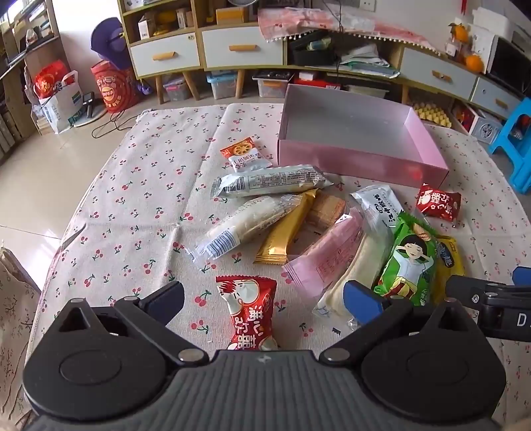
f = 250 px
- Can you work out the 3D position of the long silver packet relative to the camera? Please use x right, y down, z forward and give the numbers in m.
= [0.041, -0.053, 0.279]
